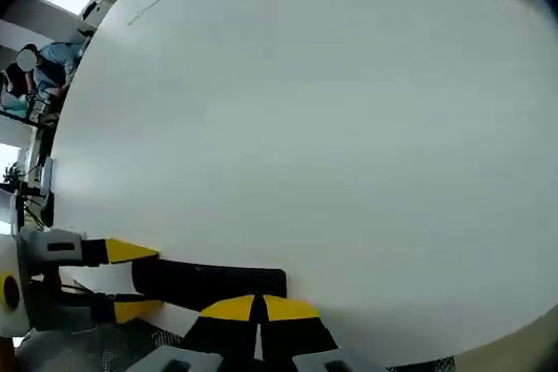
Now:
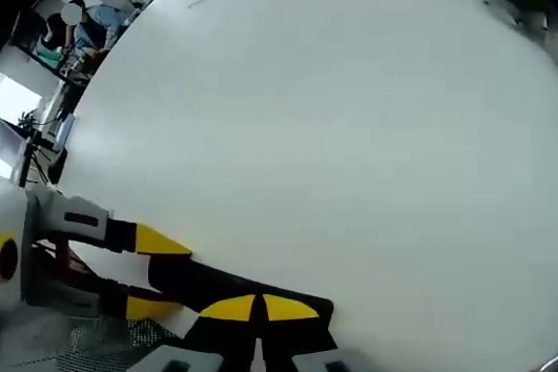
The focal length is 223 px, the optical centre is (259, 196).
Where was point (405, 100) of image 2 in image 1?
[331, 55]
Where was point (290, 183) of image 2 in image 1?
[233, 167]
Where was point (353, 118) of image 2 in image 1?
[281, 89]
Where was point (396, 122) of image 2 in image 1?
[325, 80]
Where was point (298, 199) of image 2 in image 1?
[243, 180]
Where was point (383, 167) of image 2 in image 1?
[317, 128]
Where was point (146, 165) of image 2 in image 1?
[119, 185]
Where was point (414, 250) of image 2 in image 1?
[369, 204]
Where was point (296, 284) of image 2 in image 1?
[258, 261]
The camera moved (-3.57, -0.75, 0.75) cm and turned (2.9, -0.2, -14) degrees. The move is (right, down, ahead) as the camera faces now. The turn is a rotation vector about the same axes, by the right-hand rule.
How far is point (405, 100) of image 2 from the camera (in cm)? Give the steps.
In image 1: (331, 55)
Lens distortion: too large to triangulate
Estimated depth ≈ 13.4 cm
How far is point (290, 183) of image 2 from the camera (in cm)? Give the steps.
In image 1: (233, 167)
Lens distortion: small
Corrected for the turn = (233, 167) rotated by (-2.9, 0.2, 14) degrees = (240, 173)
Parallax in x = 240 - 290 = -50 px
Pixels from centre = 240 - 259 = -19 px
Depth = (focal length * move right - pixels from centre * move ahead) / parallax = (223 * (-3.57) - (-19) * 0.75) / (-50) = (-796.11 - (-14.25)) / (-50) = -781.86 / (-50) = 15.6 cm
